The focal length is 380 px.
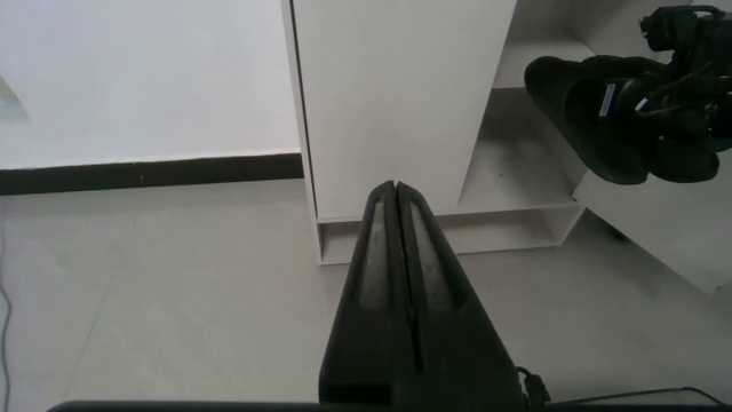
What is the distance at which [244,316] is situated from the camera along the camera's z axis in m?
0.699

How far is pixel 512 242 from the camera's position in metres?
0.811

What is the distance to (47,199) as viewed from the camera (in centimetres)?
85.1

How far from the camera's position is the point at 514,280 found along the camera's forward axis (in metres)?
0.770

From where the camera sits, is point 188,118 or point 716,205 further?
point 188,118

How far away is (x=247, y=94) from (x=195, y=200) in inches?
11.08

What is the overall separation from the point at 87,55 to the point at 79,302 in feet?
1.526

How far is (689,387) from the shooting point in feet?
2.127

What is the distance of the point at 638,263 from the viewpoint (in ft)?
2.658

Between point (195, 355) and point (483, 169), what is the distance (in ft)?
2.131

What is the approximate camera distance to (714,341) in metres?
0.709

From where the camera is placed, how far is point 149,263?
761 mm

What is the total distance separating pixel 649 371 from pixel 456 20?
699 mm

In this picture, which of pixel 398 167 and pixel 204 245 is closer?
pixel 398 167

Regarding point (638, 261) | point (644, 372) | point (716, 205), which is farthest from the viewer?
point (638, 261)

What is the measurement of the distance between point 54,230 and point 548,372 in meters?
1.042

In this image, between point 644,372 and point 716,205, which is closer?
point 716,205

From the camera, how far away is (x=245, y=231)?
32.04 inches

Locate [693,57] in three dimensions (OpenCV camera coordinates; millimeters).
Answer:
(287, -133, 321)

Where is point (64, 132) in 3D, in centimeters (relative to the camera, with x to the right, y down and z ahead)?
(-63.0, -16.5, 77.2)

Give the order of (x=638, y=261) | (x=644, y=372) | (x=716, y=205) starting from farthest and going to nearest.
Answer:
(x=638, y=261) > (x=644, y=372) > (x=716, y=205)

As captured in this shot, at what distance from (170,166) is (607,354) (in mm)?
982

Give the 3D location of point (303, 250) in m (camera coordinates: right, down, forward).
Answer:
(-0.130, 0.083, 0.791)
